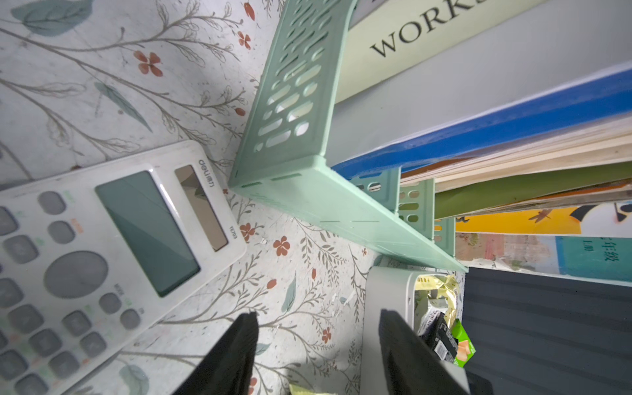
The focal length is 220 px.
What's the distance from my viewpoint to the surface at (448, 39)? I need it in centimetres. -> ~11.7 centimeters
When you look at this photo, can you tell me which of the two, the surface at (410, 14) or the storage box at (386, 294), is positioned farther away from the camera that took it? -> The storage box at (386, 294)
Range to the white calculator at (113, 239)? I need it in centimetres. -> ~10.4 centimeters
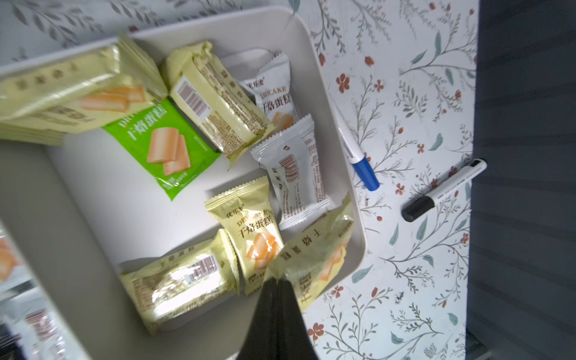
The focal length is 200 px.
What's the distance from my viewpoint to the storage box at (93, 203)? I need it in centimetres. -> ~14.7 centimeters
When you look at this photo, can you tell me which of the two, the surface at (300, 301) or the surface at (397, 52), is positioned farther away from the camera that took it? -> The surface at (397, 52)
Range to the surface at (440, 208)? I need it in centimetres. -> ~27.0 centimeters
